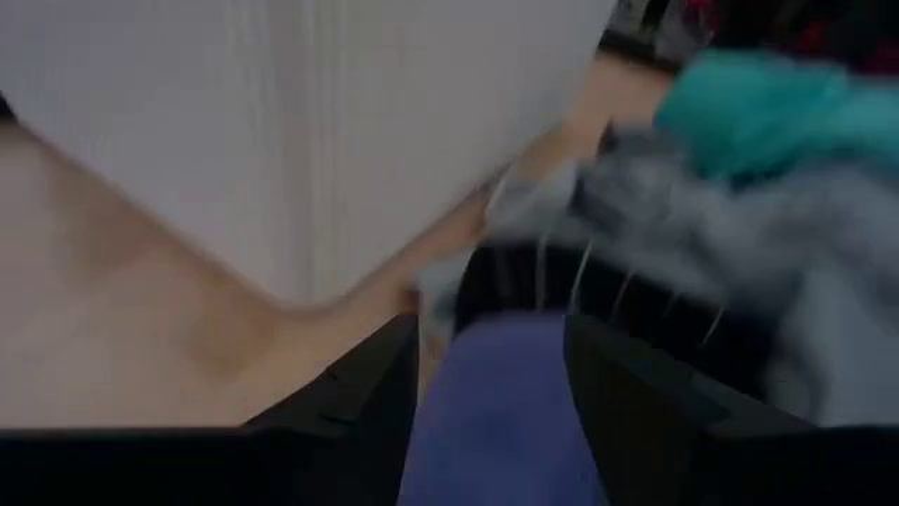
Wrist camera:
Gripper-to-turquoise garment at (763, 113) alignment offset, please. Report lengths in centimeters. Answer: 16 right, 5 up
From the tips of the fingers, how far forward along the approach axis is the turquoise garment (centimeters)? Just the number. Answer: 17
